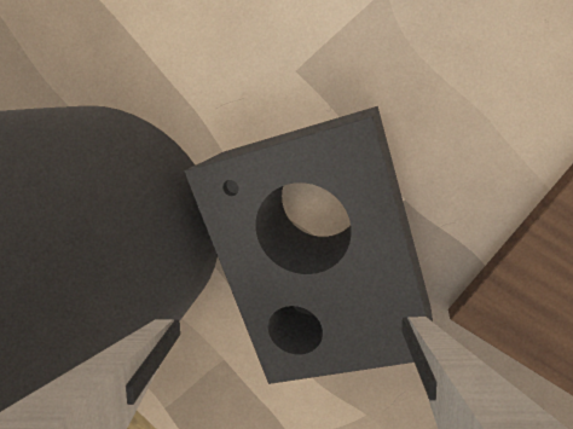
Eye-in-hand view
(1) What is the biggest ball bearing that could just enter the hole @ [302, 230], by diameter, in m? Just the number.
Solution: 0.041
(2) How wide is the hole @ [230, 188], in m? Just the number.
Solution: 0.007
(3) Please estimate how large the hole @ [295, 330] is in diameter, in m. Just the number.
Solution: 0.025
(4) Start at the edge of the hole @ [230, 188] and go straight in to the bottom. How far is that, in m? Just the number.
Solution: 0.004
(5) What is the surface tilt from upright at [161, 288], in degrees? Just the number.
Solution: 2
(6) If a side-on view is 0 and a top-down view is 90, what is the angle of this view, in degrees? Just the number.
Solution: 66
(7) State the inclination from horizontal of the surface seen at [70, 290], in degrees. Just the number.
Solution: 89
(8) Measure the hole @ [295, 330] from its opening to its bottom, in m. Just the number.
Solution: 0.034
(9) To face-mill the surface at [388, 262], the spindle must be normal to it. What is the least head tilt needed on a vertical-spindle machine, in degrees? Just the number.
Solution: 0
